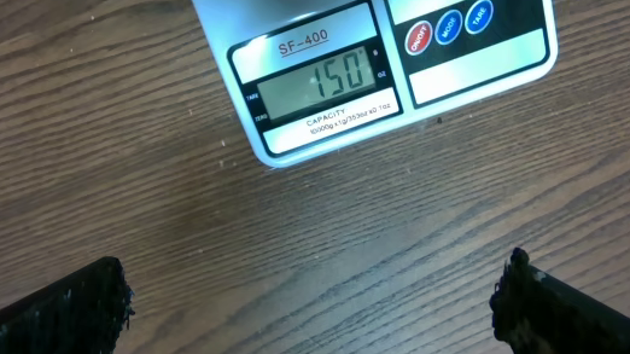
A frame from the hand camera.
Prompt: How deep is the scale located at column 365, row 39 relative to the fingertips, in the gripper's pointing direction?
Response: 108 mm

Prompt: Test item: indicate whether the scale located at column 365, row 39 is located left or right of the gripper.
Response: right

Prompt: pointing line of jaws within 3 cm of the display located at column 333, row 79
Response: yes

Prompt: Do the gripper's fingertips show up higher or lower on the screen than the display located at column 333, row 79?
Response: lower

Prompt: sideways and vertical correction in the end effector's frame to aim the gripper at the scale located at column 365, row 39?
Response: right: 21 mm, up: 36 mm

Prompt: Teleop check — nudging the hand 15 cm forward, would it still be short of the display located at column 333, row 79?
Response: no

